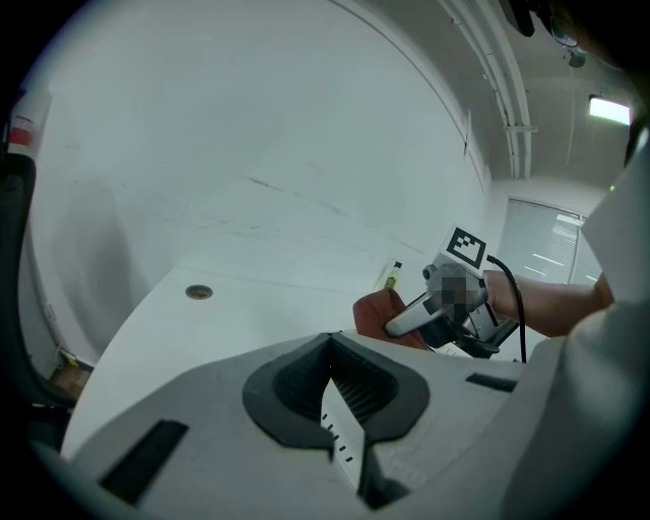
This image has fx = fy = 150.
- Who's farther from the camera here, the point at (x=333, y=197) or the point at (x=246, y=143)?
- The point at (x=333, y=197) sits farther back.
- Who's farther from the camera here, the cloth at pixel (x=382, y=309) or the point at (x=267, y=193)?
- The point at (x=267, y=193) sits farther back.
- Who's farther from the camera here, the point at (x=424, y=139) or the point at (x=442, y=301)?
- The point at (x=424, y=139) sits farther back.
- Who's farther from the camera here, the point at (x=406, y=286) or the point at (x=361, y=308)?
- The point at (x=406, y=286) sits farther back.
- Measure how far the cloth at pixel (x=382, y=309) and the point at (x=424, y=139) are from each other.
- Just about 96.9 centimetres.
